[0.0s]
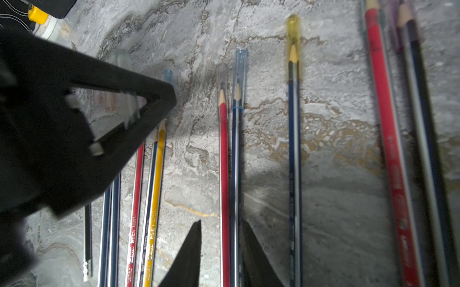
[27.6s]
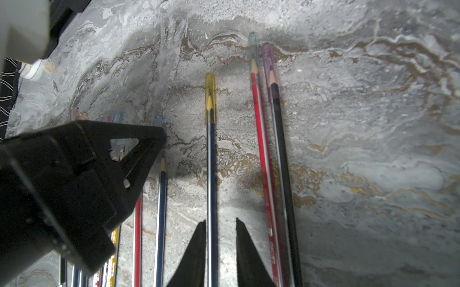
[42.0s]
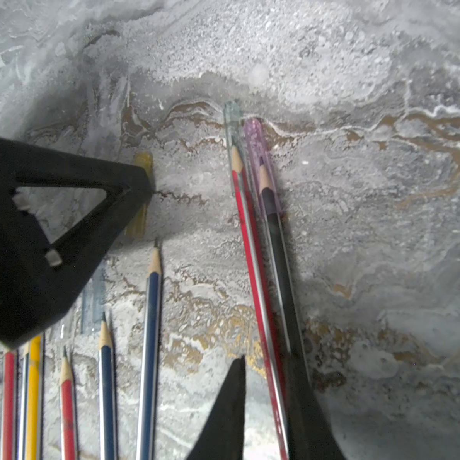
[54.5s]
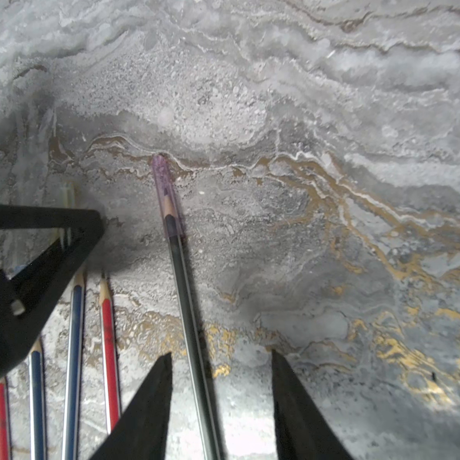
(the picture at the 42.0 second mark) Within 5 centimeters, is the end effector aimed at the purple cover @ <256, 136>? no
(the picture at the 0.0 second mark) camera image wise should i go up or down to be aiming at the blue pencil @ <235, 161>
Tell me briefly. Up, as the camera sees it.
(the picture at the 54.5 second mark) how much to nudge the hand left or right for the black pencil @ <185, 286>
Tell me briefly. Around 2.2 centimeters to the left.
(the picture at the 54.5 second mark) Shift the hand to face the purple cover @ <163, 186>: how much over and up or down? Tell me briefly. It needs 3.8 centimeters to the left and 3.7 centimeters up.
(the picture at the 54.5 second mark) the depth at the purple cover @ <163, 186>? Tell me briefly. 15.7 centimeters or so.
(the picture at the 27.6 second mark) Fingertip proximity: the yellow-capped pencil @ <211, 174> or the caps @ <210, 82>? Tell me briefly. The yellow-capped pencil is nearest.
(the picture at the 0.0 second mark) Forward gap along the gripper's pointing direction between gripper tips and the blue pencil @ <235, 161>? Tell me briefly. Roughly 4.2 centimeters.
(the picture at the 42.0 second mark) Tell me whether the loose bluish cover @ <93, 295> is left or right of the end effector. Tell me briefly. The answer is left.
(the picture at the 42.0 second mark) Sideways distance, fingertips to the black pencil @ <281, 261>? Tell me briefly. Should be 0.5 centimeters to the right.
